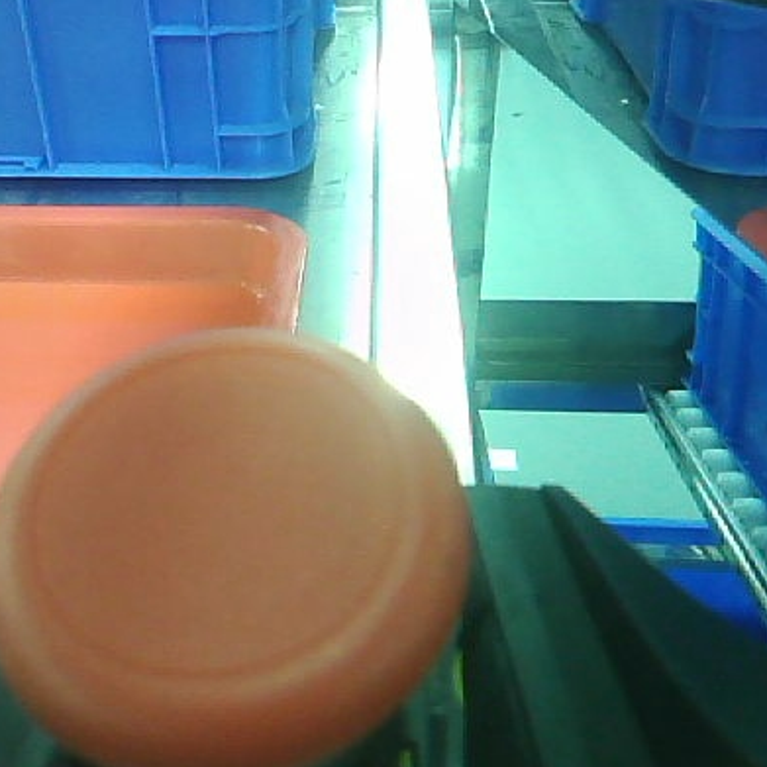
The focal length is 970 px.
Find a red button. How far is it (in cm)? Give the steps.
Pixel: (228, 554)
Opposite edges: (53, 733), (395, 390)
Size in pixels = sqrt((395 - 53)^2 + (733 - 390)^2) = 484 px
Real size ≈ 3.9 cm
Depth = focal length * real size / size in pixels = 970 * 3.9 / 484 = 7.8 cm
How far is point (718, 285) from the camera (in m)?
0.767
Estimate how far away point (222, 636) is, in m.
0.070
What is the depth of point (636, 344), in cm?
87.5
